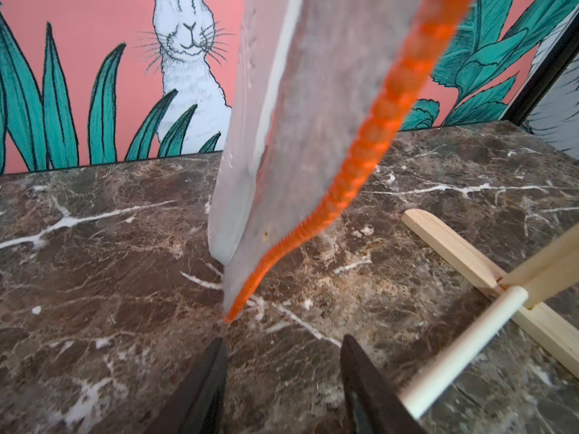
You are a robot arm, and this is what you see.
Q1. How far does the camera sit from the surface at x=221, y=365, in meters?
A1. 0.089 m

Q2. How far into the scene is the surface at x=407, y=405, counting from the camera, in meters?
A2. 0.153 m

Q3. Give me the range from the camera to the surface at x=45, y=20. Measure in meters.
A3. 0.220 m

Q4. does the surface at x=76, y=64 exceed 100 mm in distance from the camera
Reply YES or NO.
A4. YES

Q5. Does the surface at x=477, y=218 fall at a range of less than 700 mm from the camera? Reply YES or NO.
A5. YES

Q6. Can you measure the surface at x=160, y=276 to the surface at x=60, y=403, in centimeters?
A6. 9.1 cm

